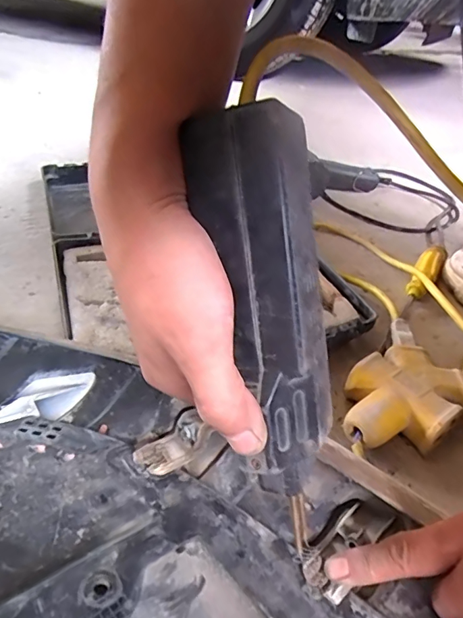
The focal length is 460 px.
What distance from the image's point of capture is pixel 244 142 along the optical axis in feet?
0.63

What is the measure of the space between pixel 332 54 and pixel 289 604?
0.29 m

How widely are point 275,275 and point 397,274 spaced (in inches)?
17.06

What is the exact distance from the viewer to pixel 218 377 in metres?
0.19

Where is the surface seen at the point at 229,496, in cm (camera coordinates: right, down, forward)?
(-0.1, 12.2, 29.8)

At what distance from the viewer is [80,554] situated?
0.802 ft

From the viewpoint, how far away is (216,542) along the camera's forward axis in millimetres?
263

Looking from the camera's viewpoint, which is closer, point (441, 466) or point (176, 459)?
point (176, 459)

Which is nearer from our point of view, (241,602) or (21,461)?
(241,602)

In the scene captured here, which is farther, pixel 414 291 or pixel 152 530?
pixel 414 291

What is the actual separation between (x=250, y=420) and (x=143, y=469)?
4.94 inches

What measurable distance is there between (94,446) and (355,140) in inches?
34.95

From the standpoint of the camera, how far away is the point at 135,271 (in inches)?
7.61

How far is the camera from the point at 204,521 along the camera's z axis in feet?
0.90

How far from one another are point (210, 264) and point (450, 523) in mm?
171

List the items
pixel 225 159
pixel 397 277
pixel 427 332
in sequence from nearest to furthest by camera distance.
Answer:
pixel 225 159, pixel 427 332, pixel 397 277

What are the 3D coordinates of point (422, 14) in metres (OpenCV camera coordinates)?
(0.537, -0.832, 1.315)

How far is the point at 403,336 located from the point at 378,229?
0.32 m

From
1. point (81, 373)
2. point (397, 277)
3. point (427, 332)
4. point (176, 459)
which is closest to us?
point (176, 459)

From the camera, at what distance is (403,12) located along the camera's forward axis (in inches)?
50.66

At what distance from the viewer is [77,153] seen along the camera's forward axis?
1.41 m

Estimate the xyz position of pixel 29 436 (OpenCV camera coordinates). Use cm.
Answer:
(-13.1, 8.3, 29.5)

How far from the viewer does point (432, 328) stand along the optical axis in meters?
0.50
